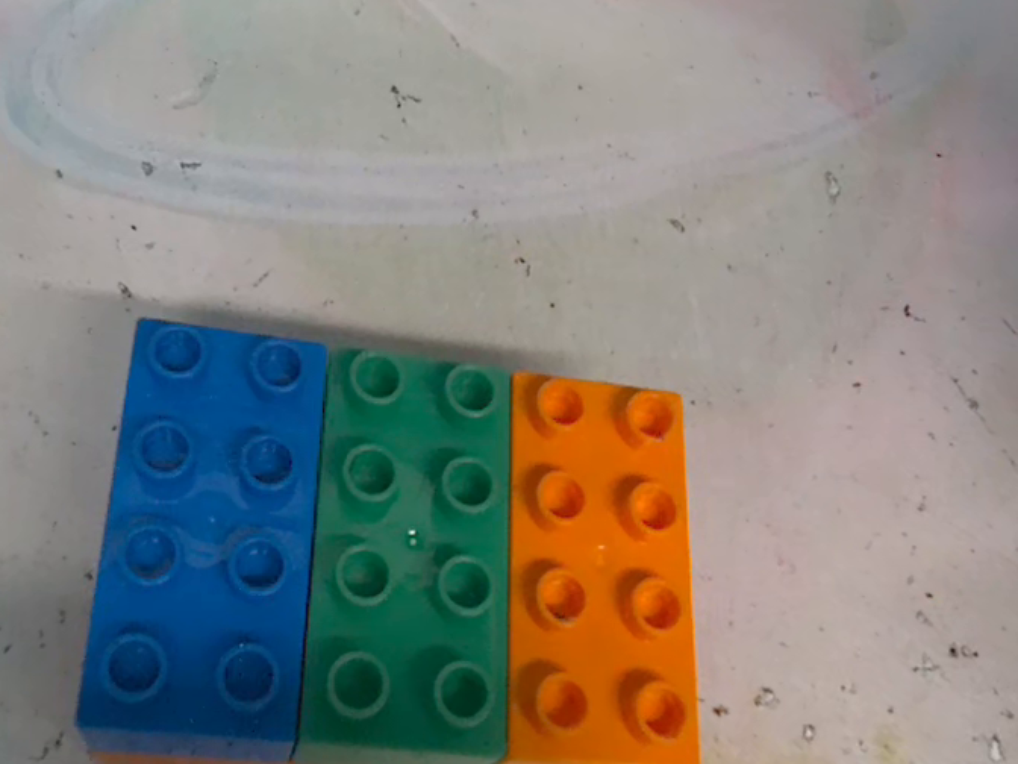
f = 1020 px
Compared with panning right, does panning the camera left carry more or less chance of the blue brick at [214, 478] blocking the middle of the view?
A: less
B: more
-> B
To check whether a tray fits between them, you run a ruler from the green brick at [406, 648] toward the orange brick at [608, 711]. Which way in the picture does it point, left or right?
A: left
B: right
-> B
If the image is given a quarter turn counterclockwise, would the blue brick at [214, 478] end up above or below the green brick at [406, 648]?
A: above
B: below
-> B
